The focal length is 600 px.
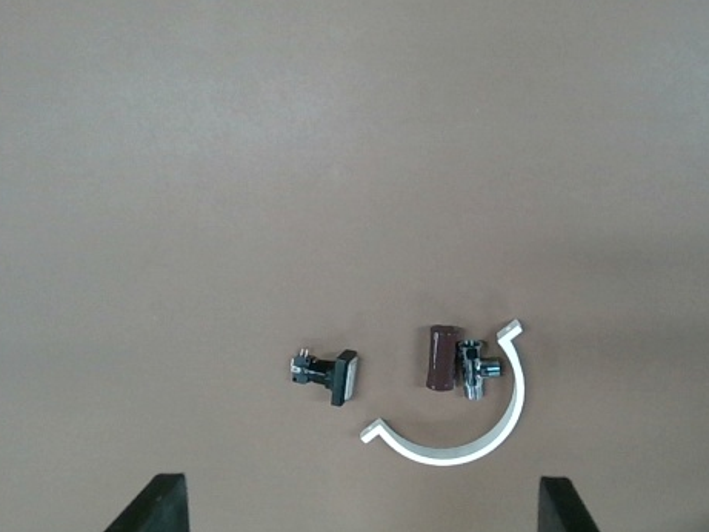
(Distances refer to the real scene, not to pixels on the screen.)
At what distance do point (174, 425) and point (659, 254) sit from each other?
20.92 inches

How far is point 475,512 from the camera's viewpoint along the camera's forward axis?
0.626 m

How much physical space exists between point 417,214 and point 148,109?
0.924 ft

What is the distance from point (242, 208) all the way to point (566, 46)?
0.345 m

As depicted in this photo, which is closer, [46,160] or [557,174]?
[557,174]

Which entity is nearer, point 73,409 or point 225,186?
point 225,186

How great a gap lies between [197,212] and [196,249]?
3.7cm

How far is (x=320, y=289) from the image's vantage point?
0.608 m

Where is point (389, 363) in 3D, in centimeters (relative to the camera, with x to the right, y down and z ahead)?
(3.7, 10.1, 61.1)

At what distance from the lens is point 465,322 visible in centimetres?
59.4

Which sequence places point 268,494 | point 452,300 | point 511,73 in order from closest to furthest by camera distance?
point 511,73
point 452,300
point 268,494

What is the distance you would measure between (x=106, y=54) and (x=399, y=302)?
37.1 cm

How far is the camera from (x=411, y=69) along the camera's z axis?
56.3 centimetres

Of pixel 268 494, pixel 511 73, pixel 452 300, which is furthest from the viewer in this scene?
pixel 268 494

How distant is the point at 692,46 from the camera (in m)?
0.526

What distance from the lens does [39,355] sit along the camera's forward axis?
65.9 centimetres

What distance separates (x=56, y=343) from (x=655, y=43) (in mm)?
670

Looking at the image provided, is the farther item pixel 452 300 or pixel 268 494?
pixel 268 494

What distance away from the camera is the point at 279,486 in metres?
0.649

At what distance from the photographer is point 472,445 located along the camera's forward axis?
0.607 meters

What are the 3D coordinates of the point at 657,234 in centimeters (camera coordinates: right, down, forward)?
(29.4, -3.1, 55.6)

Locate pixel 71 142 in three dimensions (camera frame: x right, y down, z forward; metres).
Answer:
(-0.280, -0.122, 0.616)

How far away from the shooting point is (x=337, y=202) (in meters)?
0.591
